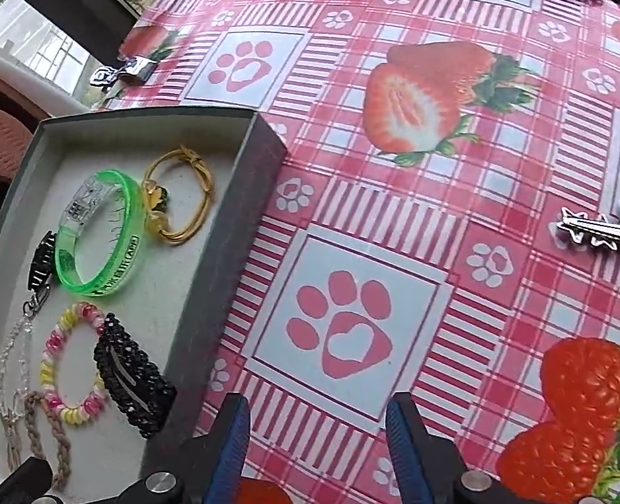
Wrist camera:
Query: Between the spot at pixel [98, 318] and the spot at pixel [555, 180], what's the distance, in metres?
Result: About 0.245 m.
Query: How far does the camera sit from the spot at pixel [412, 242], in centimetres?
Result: Depth: 17.1 cm.
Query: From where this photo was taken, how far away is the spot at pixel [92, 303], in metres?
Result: Depth: 0.220 m.
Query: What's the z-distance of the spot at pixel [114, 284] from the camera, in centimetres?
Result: Roughly 20.8 cm.
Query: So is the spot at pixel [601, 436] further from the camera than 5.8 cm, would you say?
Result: Yes
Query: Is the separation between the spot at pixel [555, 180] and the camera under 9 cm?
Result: No
